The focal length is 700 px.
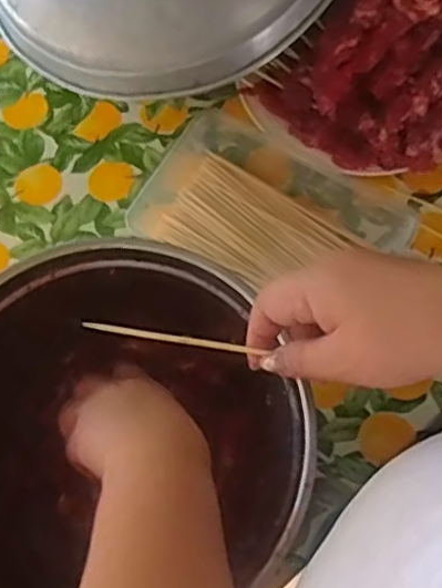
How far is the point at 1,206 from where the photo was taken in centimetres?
68.6

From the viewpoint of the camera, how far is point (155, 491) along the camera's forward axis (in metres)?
0.399

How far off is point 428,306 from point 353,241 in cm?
33.1

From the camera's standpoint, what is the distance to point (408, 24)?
0.618 meters

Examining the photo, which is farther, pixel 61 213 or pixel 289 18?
pixel 61 213

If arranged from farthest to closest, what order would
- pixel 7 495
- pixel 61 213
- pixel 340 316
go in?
1. pixel 61 213
2. pixel 7 495
3. pixel 340 316

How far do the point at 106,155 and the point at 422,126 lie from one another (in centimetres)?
31.1

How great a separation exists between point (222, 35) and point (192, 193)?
153 mm

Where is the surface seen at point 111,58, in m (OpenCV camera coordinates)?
(-0.097, -0.208, 0.605)

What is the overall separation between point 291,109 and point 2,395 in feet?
1.251

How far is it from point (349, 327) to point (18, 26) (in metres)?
0.451

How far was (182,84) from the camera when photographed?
0.612 m

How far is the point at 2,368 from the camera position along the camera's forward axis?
0.583 meters

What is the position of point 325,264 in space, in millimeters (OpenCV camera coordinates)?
(55, -17, 379)

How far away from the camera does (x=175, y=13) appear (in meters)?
0.591

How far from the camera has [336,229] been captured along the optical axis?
2.236 ft

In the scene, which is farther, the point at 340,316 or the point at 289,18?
the point at 289,18

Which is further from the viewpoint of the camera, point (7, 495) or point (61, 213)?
point (61, 213)

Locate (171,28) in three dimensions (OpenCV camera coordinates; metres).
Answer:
(-0.044, -0.230, 0.594)

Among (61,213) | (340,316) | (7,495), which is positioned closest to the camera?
(340,316)

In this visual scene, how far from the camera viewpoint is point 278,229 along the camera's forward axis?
0.671 m

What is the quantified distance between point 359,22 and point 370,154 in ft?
0.397

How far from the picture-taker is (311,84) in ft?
2.188
